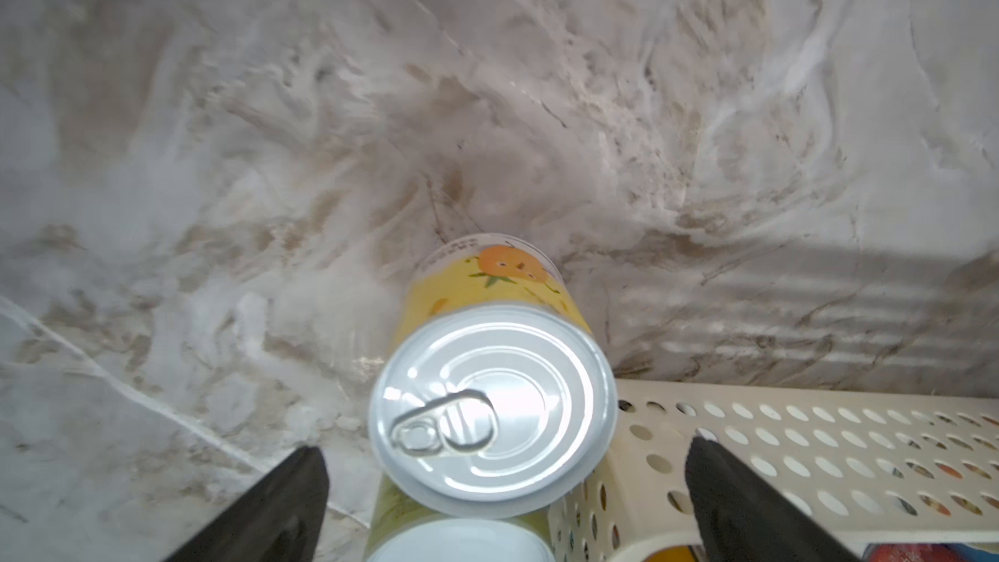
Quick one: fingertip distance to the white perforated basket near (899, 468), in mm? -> 172 millimeters
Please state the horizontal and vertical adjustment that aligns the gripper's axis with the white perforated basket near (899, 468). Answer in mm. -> right 159 millimeters, down 54 millimeters
